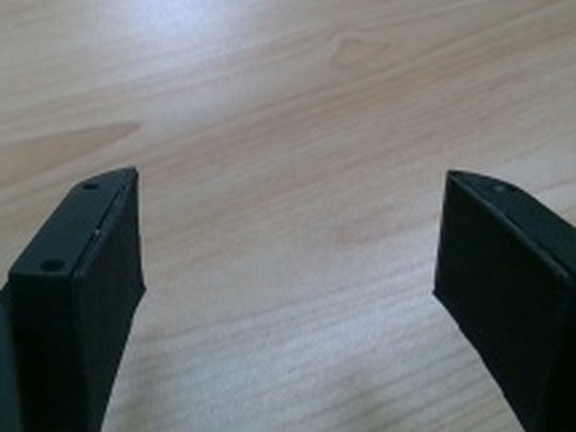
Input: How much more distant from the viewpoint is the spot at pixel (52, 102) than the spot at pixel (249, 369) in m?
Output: 0.033 m
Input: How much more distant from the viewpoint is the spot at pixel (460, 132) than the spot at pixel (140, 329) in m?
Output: 0.041 m
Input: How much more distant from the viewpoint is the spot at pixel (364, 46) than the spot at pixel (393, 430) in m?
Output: 0.061 m
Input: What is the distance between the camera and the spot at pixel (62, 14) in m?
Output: 0.180 m
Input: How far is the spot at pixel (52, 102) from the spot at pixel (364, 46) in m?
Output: 0.099 m
